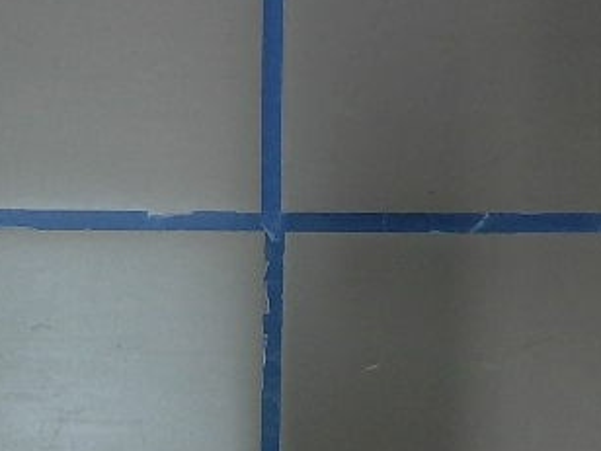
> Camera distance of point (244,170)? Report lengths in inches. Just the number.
17.9
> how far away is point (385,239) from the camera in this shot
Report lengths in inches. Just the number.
18.2
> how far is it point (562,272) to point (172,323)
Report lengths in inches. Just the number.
7.8
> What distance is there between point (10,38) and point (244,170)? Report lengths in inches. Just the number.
5.2
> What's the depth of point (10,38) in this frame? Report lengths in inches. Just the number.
17.5
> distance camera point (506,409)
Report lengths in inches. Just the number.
18.5
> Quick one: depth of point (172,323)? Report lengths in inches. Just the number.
17.9
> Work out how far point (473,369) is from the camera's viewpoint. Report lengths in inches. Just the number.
18.4
